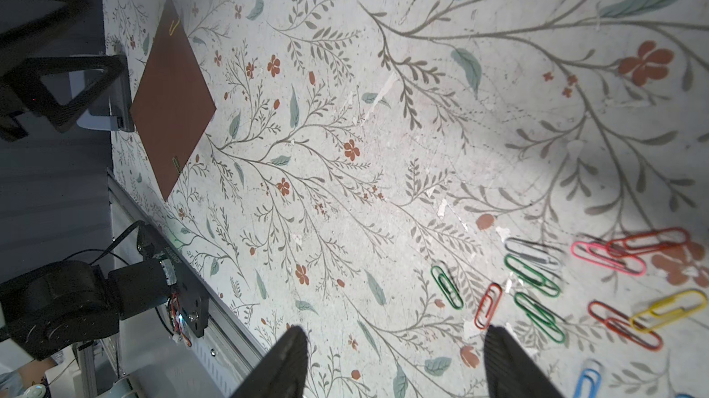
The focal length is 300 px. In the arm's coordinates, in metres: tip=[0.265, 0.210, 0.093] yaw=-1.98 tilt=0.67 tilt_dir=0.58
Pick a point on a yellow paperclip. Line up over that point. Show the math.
Yellow paperclip: pixel (679, 313)
Going straight down, the gripper lands at: (487, 256)
Error right in the picture ~ 0.079 m
Error up in the picture ~ -0.005 m
Picture right, in the arm's axes = (cos(yaw), sin(yaw)) = (cos(-1.98), sin(-1.98)) = (-0.398, -0.917)
Picture up, in the arm's axes = (-sin(yaw), cos(yaw)) = (0.917, -0.398)
Move = error right * picture right + error up * picture up = 0.079 * (-0.398, -0.917) + (-0.005) * (0.917, -0.398) = (-0.036, -0.070) m
Target = tip + move = (0.265, 0.210) + (-0.036, -0.070) = (0.229, 0.140) m
Distance to move = sqrt((-0.036)**2 + (-0.070)**2) = 0.079 m
Lined up before the move (within 0.02 m)? 0.079 >= 0.02, so no
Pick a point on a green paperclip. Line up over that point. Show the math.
Green paperclip: pixel (536, 279)
Going straight down, the gripper lands at: (487, 256)
Error right in the picture ~ 0.026 m
Error up in the picture ~ -0.006 m
Picture right, in the arm's axes = (cos(yaw), sin(yaw)) = (cos(-1.98), sin(-1.98)) = (-0.398, -0.917)
Picture up, in the arm's axes = (-sin(yaw), cos(yaw)) = (0.917, -0.398)
Move = error right * picture right + error up * picture up = 0.026 * (-0.398, -0.917) + (-0.006) * (0.917, -0.398) = (-0.016, -0.021) m
Target = tip + move = (0.265, 0.210) + (-0.016, -0.021) = (0.249, 0.189) m
Distance to move = sqrt((-0.016)**2 + (-0.021)**2) = 0.026 m
Lined up before the move (within 0.02 m)? 0.026 >= 0.02, so no
